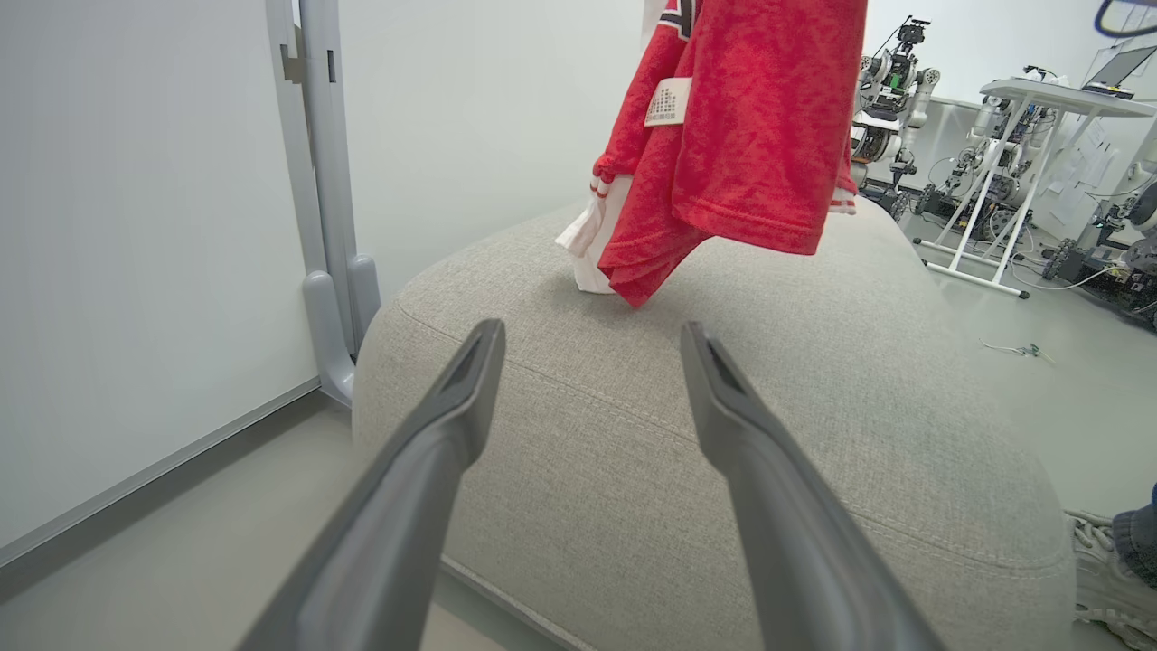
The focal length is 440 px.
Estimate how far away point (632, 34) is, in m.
1.127
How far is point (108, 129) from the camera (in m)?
0.350
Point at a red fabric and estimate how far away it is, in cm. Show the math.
Location: (737, 170)
Edge pixels: (604, 153), (849, 153)
Apparent span = 849 − 604 = 245 px
Real span ≈ 14.5 cm
Distance = focal length × real span ÷ apparent span = 440 × 14.5 ÷ 245 = 26.0 cm
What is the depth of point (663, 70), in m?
0.276
